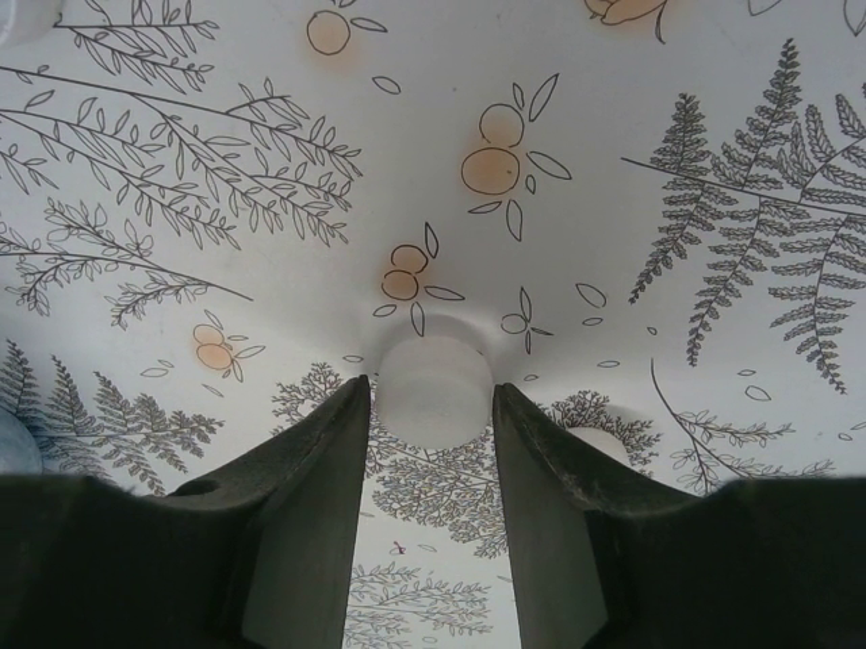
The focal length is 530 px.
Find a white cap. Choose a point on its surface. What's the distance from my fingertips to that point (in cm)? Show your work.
Where the fingertips would meet: pixel (429, 390), depth ≈ 14.9 cm
White cap: pixel (433, 372), depth ≈ 13.8 cm
Ahead = object depth - fingertip depth = 13.8 - 14.9 = -1.1 cm
Right of the fingertips ≈ 0.1 cm
Down from the fingertips ≈ -0.6 cm
Distance = sqrt(ahead^2 + right^2 + down^2) = sqrt((-1.1)^2 + 0.1^2 + (-0.6)^2) = 1.3 cm
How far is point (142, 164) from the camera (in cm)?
12.2
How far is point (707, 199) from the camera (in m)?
0.118
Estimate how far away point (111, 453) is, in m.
0.184
